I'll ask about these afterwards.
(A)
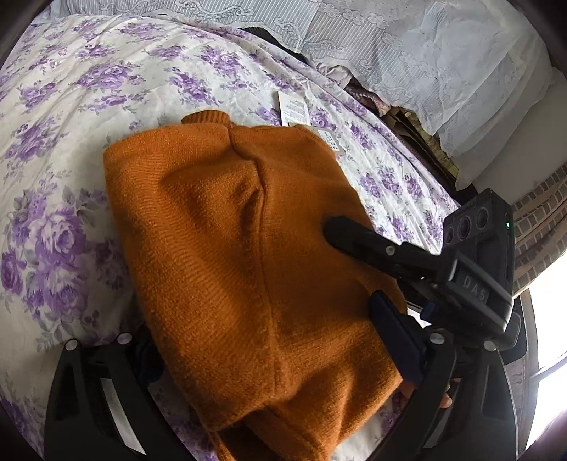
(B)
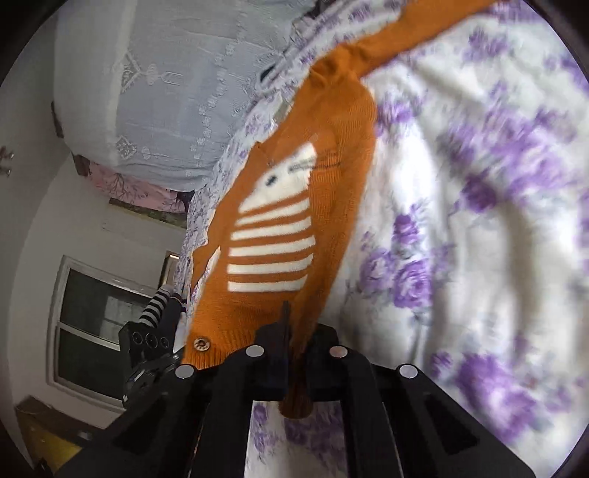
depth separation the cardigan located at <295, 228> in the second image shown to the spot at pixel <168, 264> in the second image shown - 150.3 centimetres.
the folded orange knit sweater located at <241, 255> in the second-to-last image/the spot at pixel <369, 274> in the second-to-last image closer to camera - The folded orange knit sweater located at <241, 255> in the second-to-last image.
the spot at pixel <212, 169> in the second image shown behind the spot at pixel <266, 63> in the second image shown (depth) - 40.5 centimetres.
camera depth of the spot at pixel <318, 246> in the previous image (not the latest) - 11.3 centimetres.
